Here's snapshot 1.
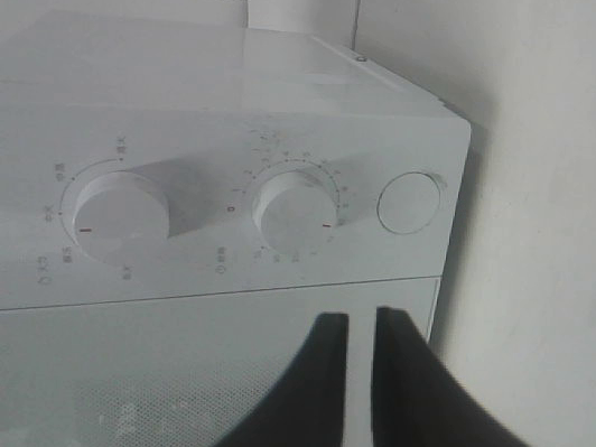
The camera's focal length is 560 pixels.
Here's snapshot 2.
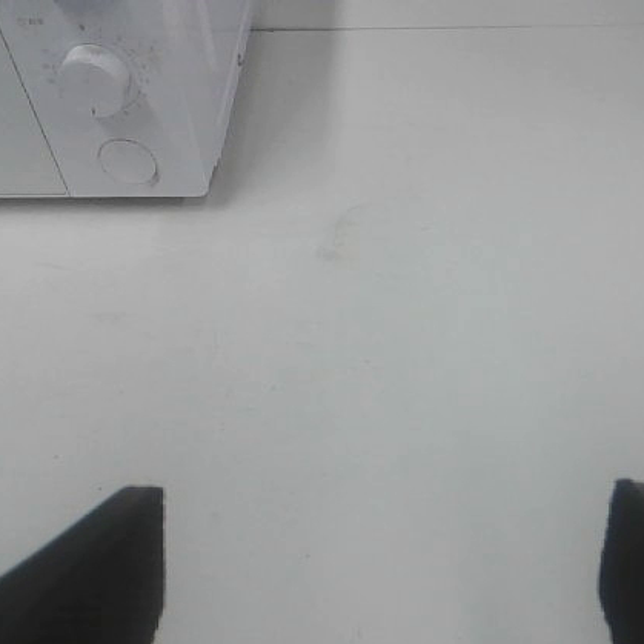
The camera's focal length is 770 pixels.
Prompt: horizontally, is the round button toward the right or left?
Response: Left

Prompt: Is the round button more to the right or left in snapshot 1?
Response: Right

